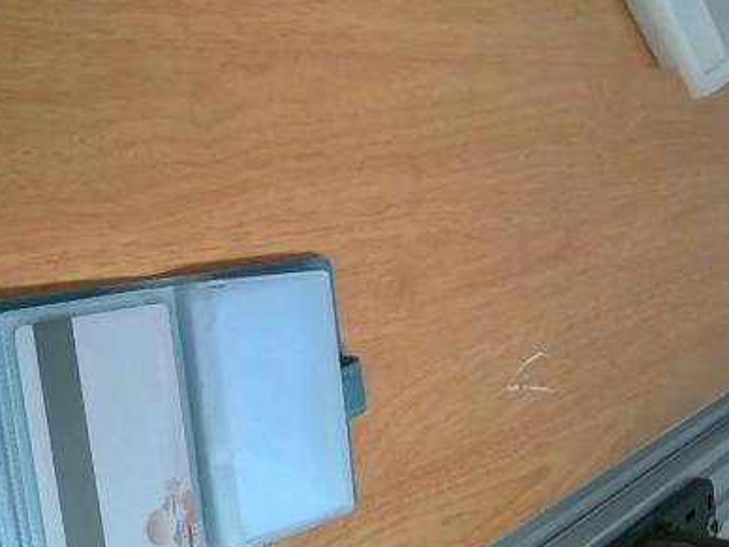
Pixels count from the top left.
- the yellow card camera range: No yellow card in view.
